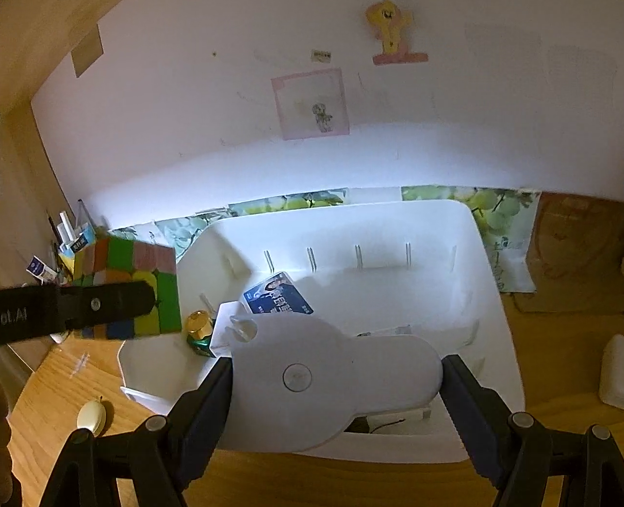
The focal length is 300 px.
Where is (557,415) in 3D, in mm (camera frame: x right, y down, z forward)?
(200, 130, 157)

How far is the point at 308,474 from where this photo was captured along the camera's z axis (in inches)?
7.35

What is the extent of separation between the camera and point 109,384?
304 millimetres

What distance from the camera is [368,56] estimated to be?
23.1 cm

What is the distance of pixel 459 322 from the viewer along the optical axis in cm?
26.5

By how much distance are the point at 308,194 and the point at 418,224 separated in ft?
0.415

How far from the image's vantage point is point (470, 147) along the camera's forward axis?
0.828 ft

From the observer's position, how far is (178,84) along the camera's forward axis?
0.950 feet

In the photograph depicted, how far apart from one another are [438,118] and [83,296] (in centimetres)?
30.1

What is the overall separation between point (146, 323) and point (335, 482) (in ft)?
0.571

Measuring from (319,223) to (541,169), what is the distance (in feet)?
0.839

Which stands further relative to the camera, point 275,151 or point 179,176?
point 179,176

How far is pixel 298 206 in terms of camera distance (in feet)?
1.153

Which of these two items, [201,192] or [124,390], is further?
[201,192]

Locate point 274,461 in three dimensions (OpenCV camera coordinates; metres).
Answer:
(-0.034, 0.167, 0.201)

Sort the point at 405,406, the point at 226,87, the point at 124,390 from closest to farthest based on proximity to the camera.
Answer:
1. the point at 405,406
2. the point at 124,390
3. the point at 226,87

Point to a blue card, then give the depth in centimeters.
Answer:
(280, 298), 30.5 centimeters

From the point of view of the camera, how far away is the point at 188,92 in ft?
0.964
